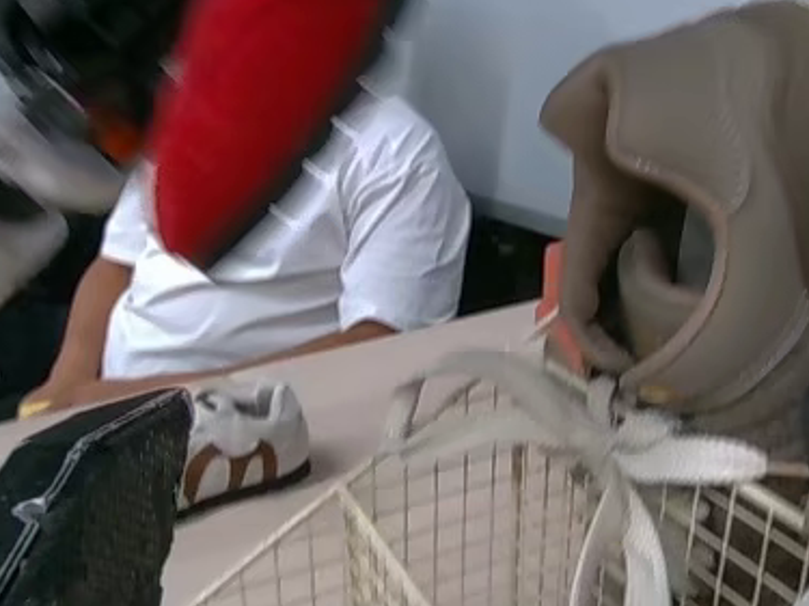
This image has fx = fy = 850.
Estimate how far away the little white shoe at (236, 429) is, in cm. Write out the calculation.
True size: about 6.5 cm
Edges: (230, 387), (246, 489)
Apparent size = sqrt((246 - 230)^2 + (489 - 387)^2) = 103 px
Distance from the camera = focal length * true size / apparent size = 850 * 6.5 / 103 = 53.6 cm
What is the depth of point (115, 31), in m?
0.22
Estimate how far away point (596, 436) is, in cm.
23.9
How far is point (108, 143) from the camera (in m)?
0.23
